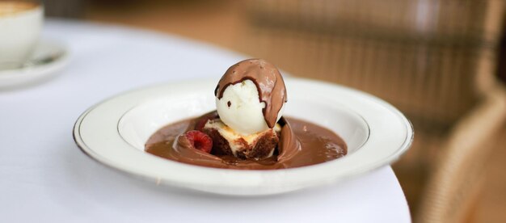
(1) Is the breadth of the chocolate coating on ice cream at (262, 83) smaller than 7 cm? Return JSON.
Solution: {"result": true}
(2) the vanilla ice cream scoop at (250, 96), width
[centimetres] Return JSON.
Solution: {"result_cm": 5.6}
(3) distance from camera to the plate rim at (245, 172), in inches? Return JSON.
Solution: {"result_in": 25.0}
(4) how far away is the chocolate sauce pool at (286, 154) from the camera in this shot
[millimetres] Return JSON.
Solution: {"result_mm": 705}
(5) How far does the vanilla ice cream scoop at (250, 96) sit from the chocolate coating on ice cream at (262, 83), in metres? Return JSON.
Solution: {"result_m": 0.015}
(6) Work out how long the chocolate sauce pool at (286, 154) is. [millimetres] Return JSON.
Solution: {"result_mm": 164}
